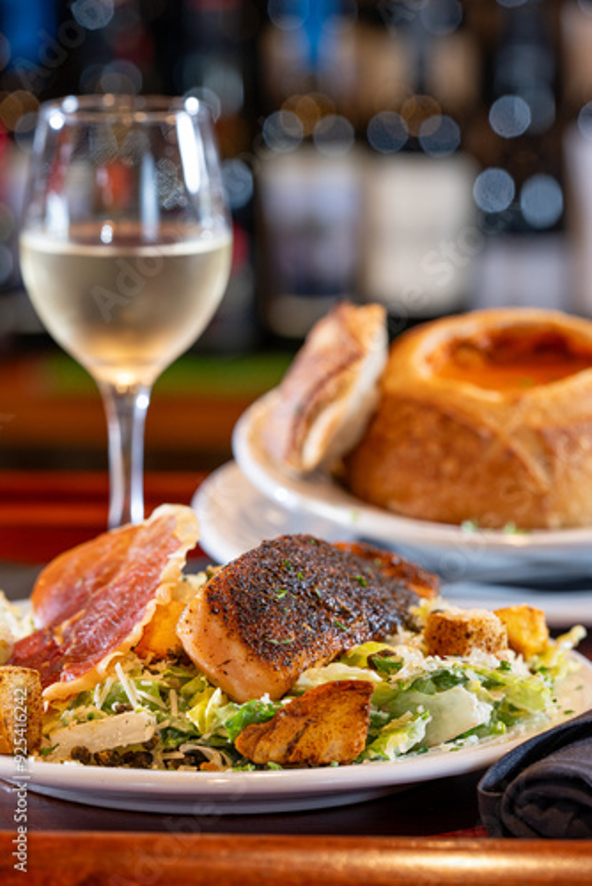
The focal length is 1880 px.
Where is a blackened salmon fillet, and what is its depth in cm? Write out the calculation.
Position in the image: (291, 613)
Endpoints: (183, 645), (433, 576)
Size in the image = √((433 − 183)² + (645 − 576)²) = 259 px
Actual size ≈ 13.0 cm
Depth = focal length × actual size / size in the image = 1880 × 13.0 / 259 = 94.4 cm
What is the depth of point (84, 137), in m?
1.26
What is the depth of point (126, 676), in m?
0.94
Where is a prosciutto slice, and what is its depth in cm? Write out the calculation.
Position in the image: (103, 599)
Endpoints: (38, 670), (188, 507)
Size in the image = √((188 − 38)² + (670 − 507)²) = 222 px
Actual size ≈ 11.8 cm
Depth = focal length × actual size / size in the image = 1880 × 11.8 / 222 = 99.9 cm
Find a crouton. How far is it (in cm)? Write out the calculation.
Position in the image: (312, 727)
Endpoints: (243, 753), (369, 706)
Size in the image = √((369 − 243)² + (753 − 706)²) = 134 px
Actual size ≈ 6.3 cm
Depth = focal length × actual size / size in the image = 1880 × 6.3 / 134 = 88.4 cm
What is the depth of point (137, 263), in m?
1.28
